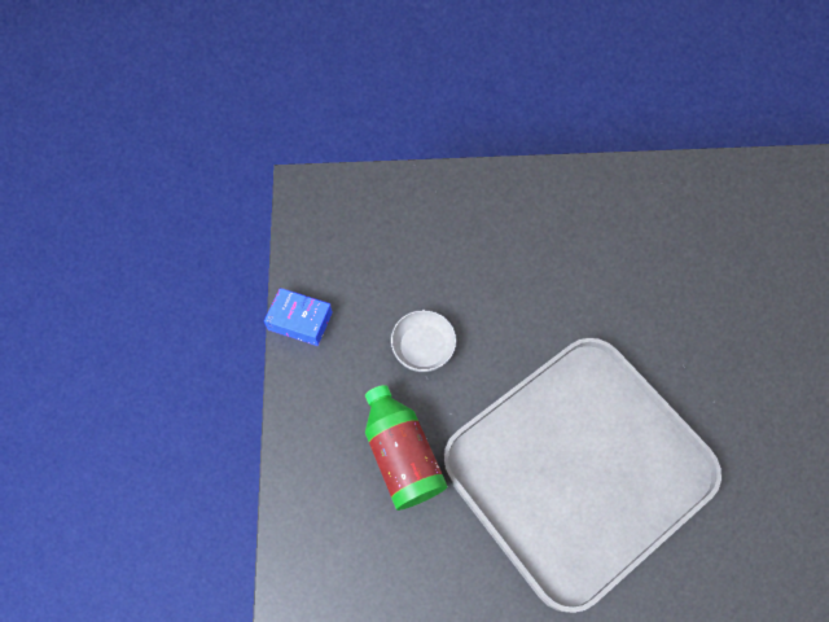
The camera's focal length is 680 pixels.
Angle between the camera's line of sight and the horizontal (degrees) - 66 deg
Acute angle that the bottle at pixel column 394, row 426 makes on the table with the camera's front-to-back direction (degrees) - 24 deg
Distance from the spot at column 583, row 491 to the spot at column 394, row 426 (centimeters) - 24.7 cm
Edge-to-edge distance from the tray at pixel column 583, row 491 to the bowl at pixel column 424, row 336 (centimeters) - 7.8 cm
